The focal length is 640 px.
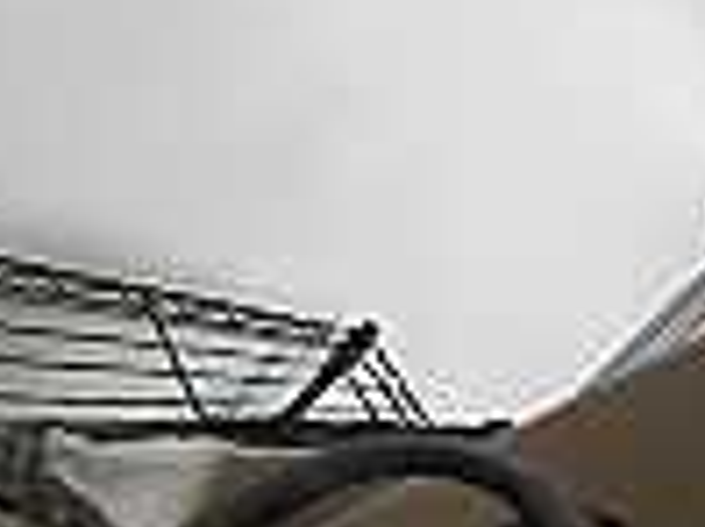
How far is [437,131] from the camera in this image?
0.69m

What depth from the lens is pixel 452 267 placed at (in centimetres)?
89.9

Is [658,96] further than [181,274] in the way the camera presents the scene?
Yes

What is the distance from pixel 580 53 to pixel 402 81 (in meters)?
0.26

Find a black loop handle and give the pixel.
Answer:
[373, 473]

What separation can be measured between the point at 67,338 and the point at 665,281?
1279 mm

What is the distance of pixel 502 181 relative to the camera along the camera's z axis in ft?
2.68

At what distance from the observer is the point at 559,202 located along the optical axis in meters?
0.93

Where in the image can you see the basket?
(32, 466)

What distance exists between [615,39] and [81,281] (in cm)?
64.0

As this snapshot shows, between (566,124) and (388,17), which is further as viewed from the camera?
(566,124)

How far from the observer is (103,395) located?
67.4cm

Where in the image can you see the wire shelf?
(53, 316)

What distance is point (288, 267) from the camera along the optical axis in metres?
0.72

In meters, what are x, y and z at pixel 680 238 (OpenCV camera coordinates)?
(0.696, -0.053, 1.286)

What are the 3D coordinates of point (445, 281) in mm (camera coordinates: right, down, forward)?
(134, 26, 907)

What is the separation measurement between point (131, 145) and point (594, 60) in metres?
0.54

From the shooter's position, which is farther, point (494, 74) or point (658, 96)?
point (658, 96)

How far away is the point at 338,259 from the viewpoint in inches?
29.81

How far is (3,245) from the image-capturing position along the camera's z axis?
1.727ft
